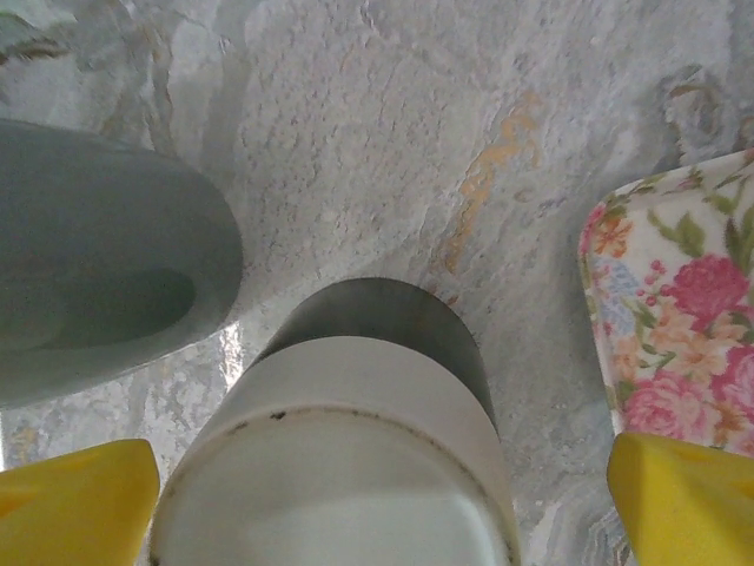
> What distance is the floral tray at (666, 247) from the camera at? Use mm. No need to be exact.
165 mm.
> Sideways adjustment for the floral tray at (666, 247)? Use mm. No need to be exact.
103 mm right.
